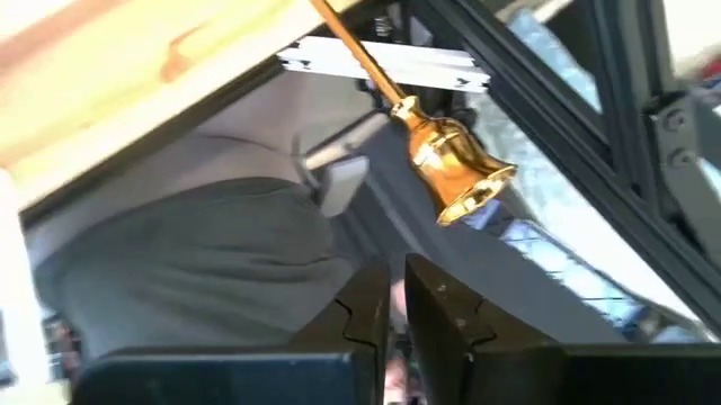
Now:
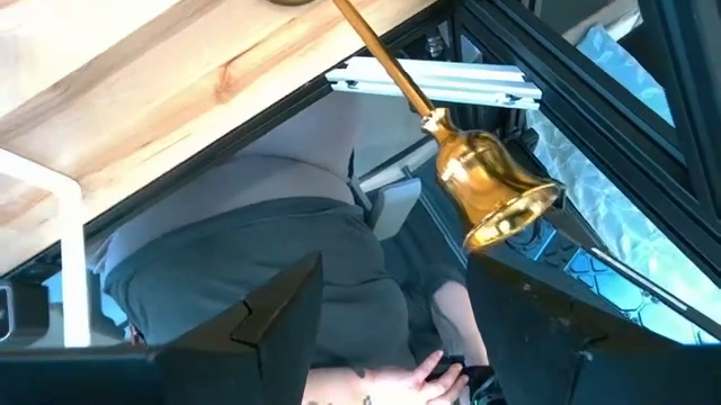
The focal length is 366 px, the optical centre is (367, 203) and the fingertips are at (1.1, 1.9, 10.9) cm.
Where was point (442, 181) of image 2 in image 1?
[415, 166]
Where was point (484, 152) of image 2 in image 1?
[453, 138]
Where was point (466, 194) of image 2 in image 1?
[439, 178]
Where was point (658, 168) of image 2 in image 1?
[586, 147]
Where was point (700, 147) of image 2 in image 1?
[619, 130]
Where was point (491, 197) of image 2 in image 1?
[462, 181]
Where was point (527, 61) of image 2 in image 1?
[475, 46]
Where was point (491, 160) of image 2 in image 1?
[461, 146]
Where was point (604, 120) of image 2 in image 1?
[540, 102]
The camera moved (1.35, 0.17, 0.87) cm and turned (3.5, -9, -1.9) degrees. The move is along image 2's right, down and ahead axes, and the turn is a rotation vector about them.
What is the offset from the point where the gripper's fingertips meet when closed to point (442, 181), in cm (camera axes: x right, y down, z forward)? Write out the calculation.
Same point in image 1: (415, 166)
Lens distortion: small
With the camera's turn undone = (415, 166) rotated by (-3.5, 9, 1.9) degrees = (476, 190)
Disparity in x = 476 - 442 = 34 px
Pixels from centre = 476 - 367 = 109 px
Depth = (focal length * move right - pixels from centre * move ahead) / disparity = (366 * 1.35 - 109 * 0.87) / 34 = (494.1 - 94.83) / 34 = 399.27 / 34 = 11.7 cm
Right of the camera = (x - centre x) * depth / focal length = (442 - 367) * 11.7 / 366 = 2.4 cm
Down from the camera = (y - centre y) * depth / focal length = (181 - 203) * 11.7 / 366 = -0.7 cm
From the fingertips = (right, down, depth) - fingertips = (2.4, -0.7, 11.7) - (1.1, 1.9, 10.9) = (1.3, -2.6, 0.8) cm
Would closing now pinch that exact spot? no
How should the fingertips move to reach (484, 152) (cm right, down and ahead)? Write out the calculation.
Same point in image 1: (453, 138)
Lens distortion: small
With the camera's turn undone = (453, 138) rotated by (-3.5, 9, 1.9) degrees = (517, 162)
Disparity in x = 517 - 484 = 33 px
Pixels from centre = 517 - 367 = 150 px
Depth = (focal length * move right - pixels from centre * move ahead) / disparity = (366 * 1.35 - 150 * 0.87) / 33 = (494.1 - 130.5) / 33 = 363.6 / 33 = 11.0 cm
Right of the camera = (x - centre x) * depth / focal length = (484 - 367) * 11.0 / 366 = 3.5 cm
Down from the camera = (y - centre y) * depth / focal length = (152 - 203) * 11.0 / 366 = -1.5 cm
From the fingertips = (right, down, depth) - fingertips = (3.5, -1.5, 11.0) - (1.1, 1.9, 10.9) = (2.4, -3.4, 0.1) cm
Would closing now pinch that exact spot? no
